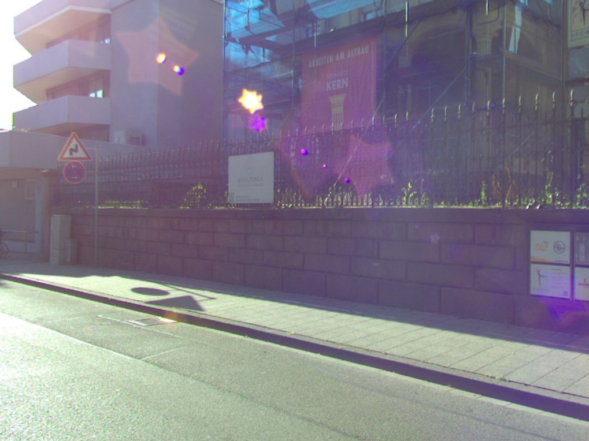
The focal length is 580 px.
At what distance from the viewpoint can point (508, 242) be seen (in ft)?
23.3

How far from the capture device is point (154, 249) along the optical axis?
1455cm

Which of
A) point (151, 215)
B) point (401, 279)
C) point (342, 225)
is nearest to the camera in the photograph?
point (401, 279)

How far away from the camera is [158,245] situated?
14.4 m

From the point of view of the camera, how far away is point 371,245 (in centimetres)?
901

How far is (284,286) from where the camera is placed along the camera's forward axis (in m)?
10.7

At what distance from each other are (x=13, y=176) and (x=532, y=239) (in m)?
24.2

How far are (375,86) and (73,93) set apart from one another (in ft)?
88.5

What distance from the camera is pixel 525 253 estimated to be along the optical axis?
22.6 ft

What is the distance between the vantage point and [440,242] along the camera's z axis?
26.2 ft

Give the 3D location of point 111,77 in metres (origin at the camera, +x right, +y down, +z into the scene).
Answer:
(-9.17, -7.16, 31.25)

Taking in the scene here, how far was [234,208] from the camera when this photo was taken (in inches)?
466

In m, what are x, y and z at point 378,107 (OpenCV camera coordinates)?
(1.78, -2.32, 11.96)

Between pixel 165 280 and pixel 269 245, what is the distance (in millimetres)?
2913

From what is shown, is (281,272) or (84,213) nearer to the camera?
(281,272)

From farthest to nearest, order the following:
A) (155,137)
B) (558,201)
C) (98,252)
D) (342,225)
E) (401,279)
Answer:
(155,137)
(98,252)
(342,225)
(401,279)
(558,201)

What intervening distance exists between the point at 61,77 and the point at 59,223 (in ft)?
60.0

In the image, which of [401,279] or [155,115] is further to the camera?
[155,115]

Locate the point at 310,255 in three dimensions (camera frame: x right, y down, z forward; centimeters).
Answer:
(30, 60, 1016)

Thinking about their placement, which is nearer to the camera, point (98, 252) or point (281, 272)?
point (281, 272)

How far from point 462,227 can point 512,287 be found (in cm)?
108

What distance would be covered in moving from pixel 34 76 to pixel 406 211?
103 ft

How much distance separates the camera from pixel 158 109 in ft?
91.2
